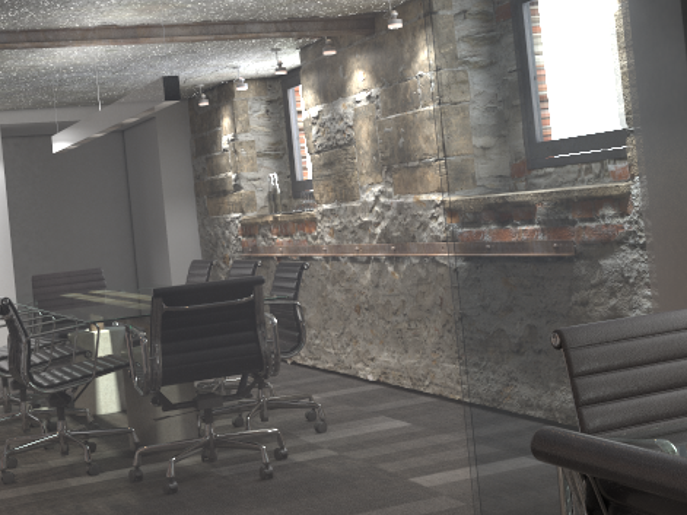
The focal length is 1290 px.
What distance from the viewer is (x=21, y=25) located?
11.7ft

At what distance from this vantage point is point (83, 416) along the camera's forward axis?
3.64 m

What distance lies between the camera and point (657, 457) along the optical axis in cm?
121

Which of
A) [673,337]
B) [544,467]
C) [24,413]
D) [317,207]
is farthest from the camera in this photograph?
[544,467]

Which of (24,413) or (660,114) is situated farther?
(660,114)

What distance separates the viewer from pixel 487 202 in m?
4.06

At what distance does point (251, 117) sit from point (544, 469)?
145 cm

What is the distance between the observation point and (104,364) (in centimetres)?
366

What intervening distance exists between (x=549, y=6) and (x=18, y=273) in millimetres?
1857

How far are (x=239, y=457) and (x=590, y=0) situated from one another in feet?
6.05

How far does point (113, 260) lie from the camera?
3663 millimetres

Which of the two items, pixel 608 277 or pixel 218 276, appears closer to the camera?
pixel 218 276

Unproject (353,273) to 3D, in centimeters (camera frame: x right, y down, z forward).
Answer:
(3, 5, 392)

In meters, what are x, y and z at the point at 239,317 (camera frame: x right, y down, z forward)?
(-0.30, 0.17, 3.80)

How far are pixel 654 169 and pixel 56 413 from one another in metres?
2.07

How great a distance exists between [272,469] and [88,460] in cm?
53

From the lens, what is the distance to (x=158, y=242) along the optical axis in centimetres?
371

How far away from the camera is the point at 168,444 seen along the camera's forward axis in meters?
3.72

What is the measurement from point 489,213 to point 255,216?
2.48 ft

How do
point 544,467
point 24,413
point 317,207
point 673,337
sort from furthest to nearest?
point 544,467 > point 317,207 > point 24,413 > point 673,337

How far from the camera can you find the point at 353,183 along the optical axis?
3921mm

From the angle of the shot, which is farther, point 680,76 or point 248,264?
point 680,76

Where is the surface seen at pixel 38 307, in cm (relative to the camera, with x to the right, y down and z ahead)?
(-83, 13, 359)
